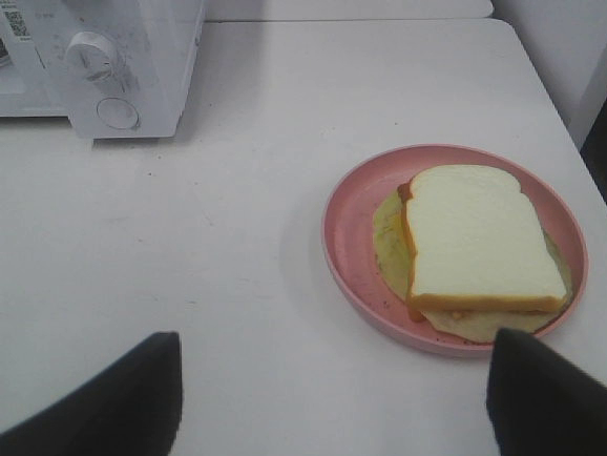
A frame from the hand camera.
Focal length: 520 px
To center the gripper on the round pink plate at [352, 235], go left or right? Tell me briefly. It's right for the round pink plate at [352, 235].
Measured only along the gripper's pointing direction, how far away from the fingertips is the round pink plate at [352, 235]? Tell me briefly. Roughly 30.6 centimeters.
if the hand moves 15 centimeters straight ahead, does it still fall short of the sandwich at [477, 242]
(yes/no) yes
How far to the left or right of where the gripper is pointing is the sandwich at [477, 242]? Tell me briefly. From here, 10.8 centimeters right.
